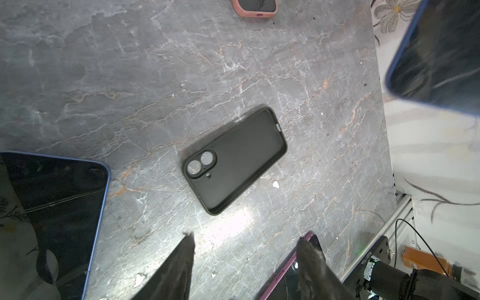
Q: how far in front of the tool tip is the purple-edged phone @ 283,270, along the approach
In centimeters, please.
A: 8.7 centimeters
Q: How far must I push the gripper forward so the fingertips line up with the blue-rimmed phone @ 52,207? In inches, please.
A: 1.5 inches
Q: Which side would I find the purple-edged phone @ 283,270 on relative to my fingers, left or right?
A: right
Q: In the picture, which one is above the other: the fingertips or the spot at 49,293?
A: the fingertips
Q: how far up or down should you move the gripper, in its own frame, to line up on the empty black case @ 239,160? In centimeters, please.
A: down 2.8 centimeters
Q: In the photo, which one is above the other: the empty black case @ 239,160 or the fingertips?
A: the empty black case @ 239,160
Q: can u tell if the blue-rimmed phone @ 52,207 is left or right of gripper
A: left
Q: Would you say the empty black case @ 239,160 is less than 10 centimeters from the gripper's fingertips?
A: no
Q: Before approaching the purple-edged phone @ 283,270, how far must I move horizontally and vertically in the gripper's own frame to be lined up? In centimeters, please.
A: right 5.9 centimeters / down 18.1 centimeters
